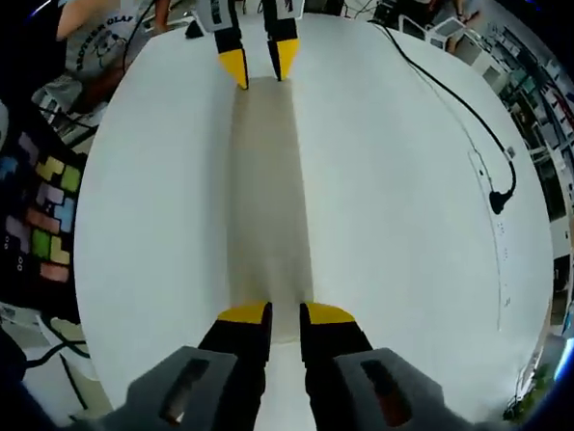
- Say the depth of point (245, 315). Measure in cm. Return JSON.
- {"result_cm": 8.7}
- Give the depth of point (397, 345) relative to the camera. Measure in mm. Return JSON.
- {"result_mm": 142}
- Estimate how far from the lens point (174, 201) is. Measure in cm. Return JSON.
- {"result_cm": 16.7}
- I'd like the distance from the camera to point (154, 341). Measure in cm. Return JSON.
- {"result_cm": 13.0}
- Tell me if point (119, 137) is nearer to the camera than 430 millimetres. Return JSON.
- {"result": true}
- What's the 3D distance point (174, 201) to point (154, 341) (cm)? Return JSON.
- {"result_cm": 13.6}
